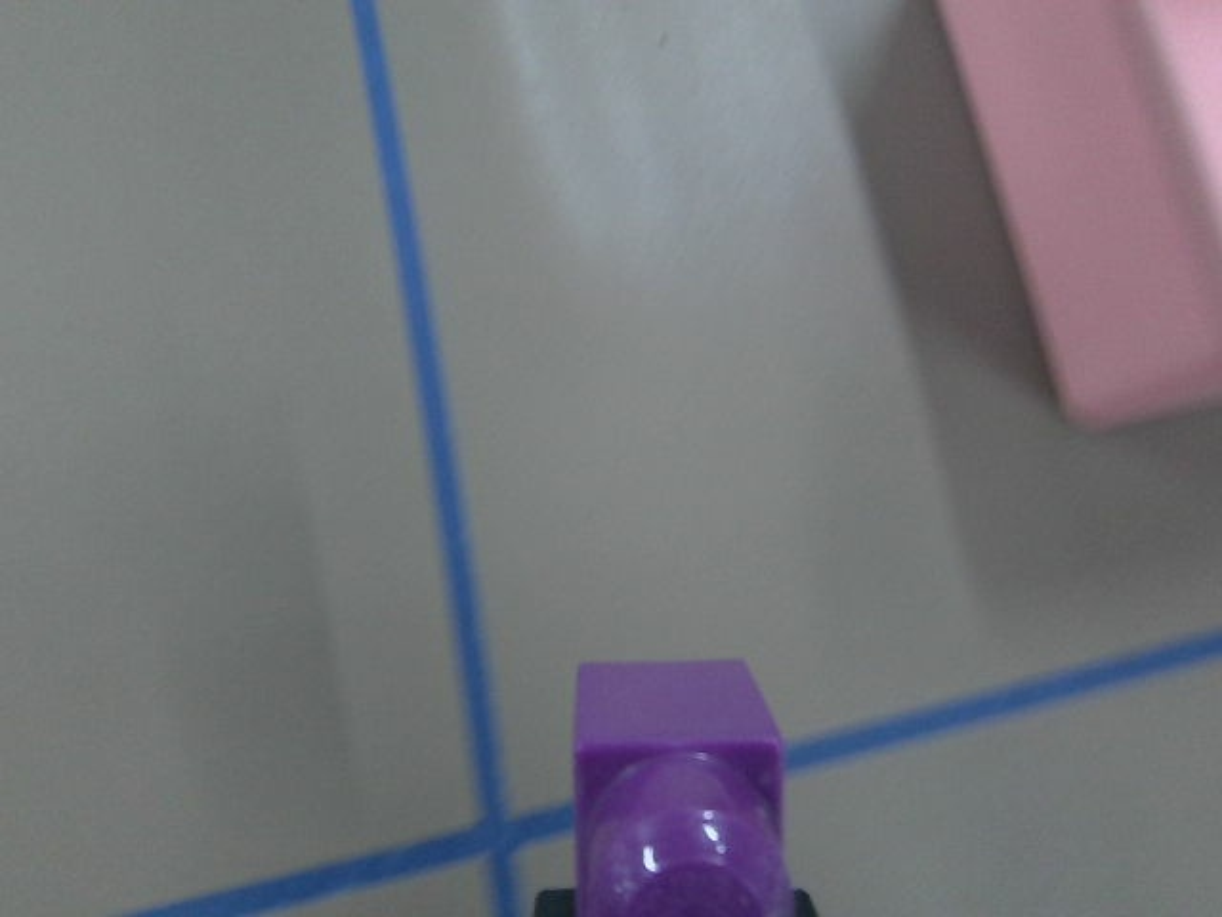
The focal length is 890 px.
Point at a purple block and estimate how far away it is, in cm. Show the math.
Location: (676, 744)
Opposite edges: (575, 791), (781, 788)
Span in the image = sqrt((781 - 575)^2 + (791 - 788)^2) = 206 px
True span: about 3.5 cm
Depth = focal length * true span / span in the image = 890 * 3.5 / 206 = 15.1 cm
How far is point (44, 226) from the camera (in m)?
0.328
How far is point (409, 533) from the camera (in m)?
0.328
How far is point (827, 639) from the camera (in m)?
0.336
